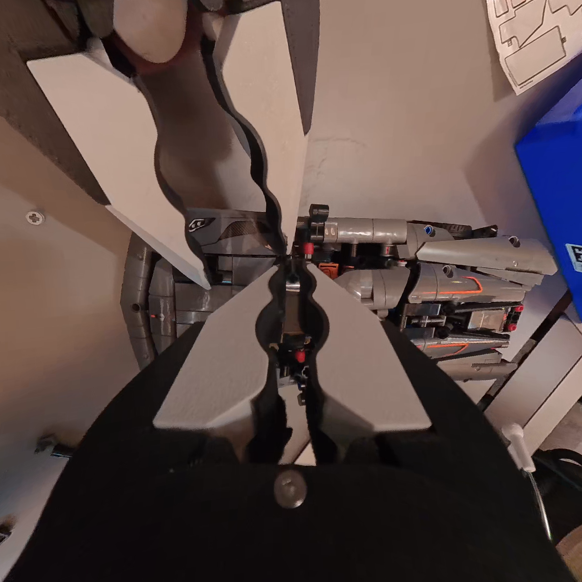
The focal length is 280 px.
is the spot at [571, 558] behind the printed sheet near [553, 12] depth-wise No
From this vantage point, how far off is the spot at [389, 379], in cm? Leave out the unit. 7.4
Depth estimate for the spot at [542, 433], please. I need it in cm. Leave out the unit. 39.8
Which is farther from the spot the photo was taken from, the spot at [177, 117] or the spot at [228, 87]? spot at [177, 117]
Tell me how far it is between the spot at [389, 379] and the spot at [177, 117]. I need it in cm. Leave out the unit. 18.8
